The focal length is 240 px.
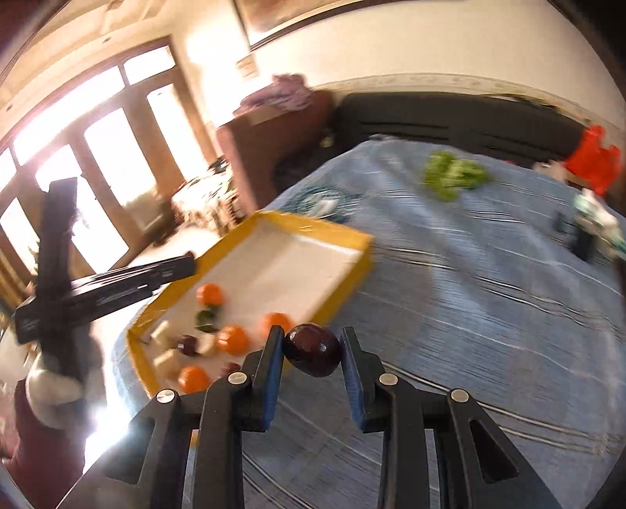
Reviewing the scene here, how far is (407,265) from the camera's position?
29.2cm

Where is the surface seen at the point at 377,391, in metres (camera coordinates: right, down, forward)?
(0.024, 0.042, 0.074)

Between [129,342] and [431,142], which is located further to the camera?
[431,142]

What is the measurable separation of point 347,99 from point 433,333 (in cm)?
171.2

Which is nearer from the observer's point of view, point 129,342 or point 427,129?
point 129,342

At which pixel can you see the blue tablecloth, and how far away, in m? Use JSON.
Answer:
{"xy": [489, 293], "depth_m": 0.224}

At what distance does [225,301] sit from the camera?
327 mm

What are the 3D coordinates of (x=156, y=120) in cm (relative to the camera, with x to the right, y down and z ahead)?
(-192.6, -188.2, 212.7)

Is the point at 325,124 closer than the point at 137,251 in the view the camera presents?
Yes

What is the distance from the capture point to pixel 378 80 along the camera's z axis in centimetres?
125.2

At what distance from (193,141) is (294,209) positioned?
3.16m

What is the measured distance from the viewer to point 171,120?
230.6cm

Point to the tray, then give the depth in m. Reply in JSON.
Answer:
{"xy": [352, 239], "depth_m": 0.314}

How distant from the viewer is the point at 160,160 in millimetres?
2394

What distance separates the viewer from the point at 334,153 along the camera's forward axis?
1429mm

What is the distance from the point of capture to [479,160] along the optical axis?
431 millimetres

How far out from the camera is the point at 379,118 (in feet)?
4.20

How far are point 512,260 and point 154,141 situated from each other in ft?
11.10

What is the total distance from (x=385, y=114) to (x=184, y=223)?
2.45 m

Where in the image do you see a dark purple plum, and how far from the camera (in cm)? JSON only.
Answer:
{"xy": [312, 349], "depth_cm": 10.6}
